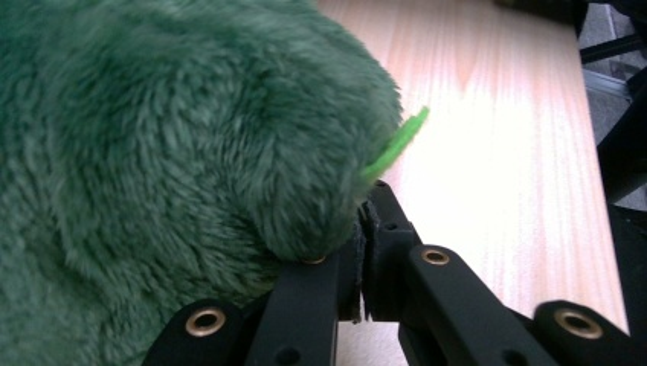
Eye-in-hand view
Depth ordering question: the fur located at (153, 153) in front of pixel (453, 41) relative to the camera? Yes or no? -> yes
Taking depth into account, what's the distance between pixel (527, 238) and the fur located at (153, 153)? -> about 13.5 centimetres
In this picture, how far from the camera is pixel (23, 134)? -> about 6.8 centimetres
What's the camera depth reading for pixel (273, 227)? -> about 6.8 centimetres
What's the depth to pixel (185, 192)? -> about 6.8 centimetres
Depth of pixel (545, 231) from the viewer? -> about 13.4 centimetres
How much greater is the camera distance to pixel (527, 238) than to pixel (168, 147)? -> about 6.4 centimetres
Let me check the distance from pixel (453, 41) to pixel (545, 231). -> about 10.7 centimetres
